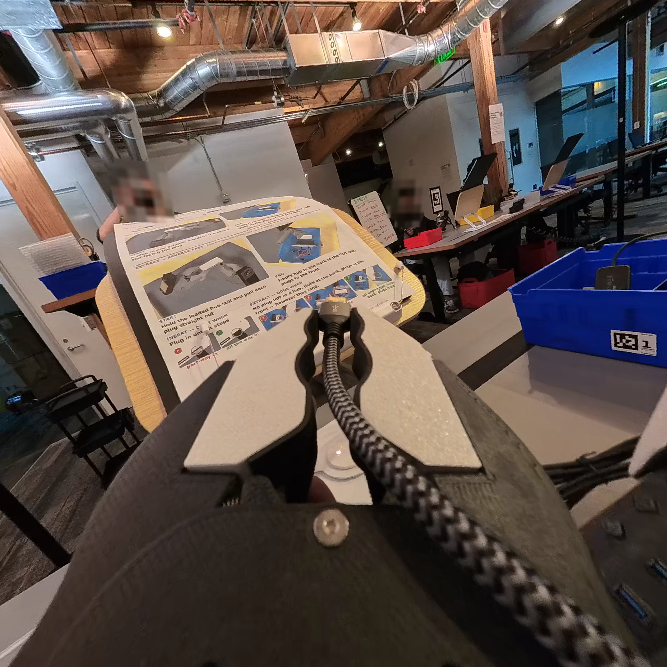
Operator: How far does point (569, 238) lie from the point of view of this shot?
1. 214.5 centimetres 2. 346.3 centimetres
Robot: 2.
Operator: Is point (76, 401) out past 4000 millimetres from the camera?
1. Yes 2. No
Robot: 2.
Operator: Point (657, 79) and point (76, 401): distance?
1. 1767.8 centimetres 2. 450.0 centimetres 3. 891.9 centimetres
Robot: 3.
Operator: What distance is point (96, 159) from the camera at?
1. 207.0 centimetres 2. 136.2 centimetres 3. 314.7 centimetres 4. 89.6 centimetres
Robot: 3.
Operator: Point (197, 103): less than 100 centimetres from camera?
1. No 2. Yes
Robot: 1.
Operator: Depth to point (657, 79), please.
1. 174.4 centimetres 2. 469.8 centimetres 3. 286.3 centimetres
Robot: 2.
